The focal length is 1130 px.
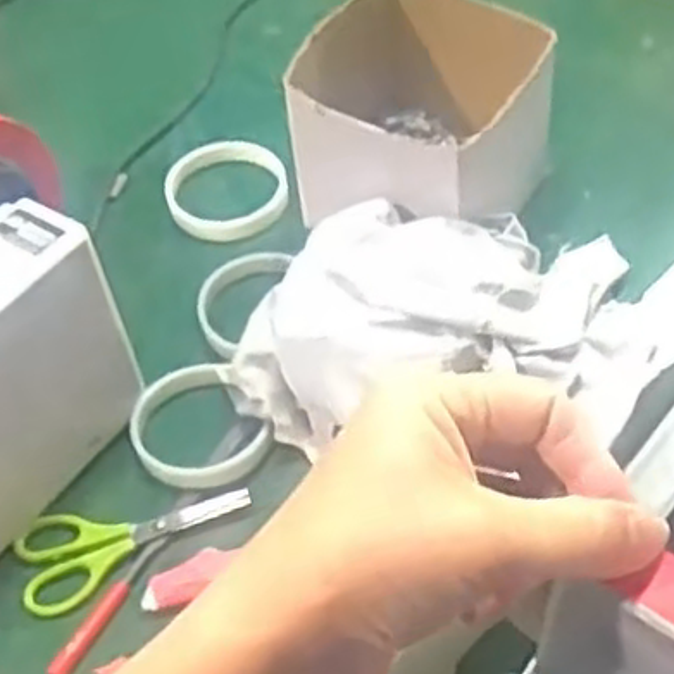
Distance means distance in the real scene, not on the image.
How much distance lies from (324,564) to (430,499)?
0.092ft

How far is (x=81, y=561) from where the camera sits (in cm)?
63.0

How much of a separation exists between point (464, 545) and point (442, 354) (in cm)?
40.3

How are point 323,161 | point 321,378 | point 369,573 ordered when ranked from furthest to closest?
point 323,161
point 321,378
point 369,573

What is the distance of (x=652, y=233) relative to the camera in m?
0.764

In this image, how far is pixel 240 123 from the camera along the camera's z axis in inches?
34.67

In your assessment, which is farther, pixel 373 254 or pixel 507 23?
pixel 507 23

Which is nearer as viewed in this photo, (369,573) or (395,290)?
(369,573)

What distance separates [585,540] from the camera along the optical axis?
254 mm

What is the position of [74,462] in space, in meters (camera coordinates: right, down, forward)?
(-0.158, 0.077, 0.697)

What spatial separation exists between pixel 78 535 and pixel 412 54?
0.398 meters

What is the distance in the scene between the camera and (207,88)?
2.971 ft

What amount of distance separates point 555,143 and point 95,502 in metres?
0.405

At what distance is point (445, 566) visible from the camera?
245 millimetres

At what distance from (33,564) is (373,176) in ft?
0.995

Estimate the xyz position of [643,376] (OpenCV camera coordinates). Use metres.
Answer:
(0.181, 0.023, 0.653)

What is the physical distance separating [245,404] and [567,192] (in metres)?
0.282

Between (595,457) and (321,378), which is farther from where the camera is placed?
(321,378)

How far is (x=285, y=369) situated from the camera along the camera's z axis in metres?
0.669

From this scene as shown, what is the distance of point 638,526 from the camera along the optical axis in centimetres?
26.5

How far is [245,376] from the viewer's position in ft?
2.248

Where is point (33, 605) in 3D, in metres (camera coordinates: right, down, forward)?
(-0.164, 0.146, 0.619)

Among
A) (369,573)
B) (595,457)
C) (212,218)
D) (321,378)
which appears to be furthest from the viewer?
(212,218)
